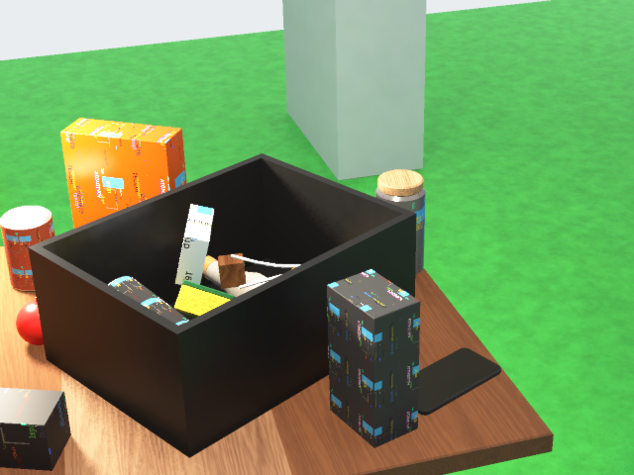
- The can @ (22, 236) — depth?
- 1.60 m
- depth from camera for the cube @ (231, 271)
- 1.48 m
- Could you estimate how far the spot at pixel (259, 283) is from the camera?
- 1.44 m
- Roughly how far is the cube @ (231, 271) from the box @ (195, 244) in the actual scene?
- 0.08 m
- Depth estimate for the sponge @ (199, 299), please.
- 1.35 m
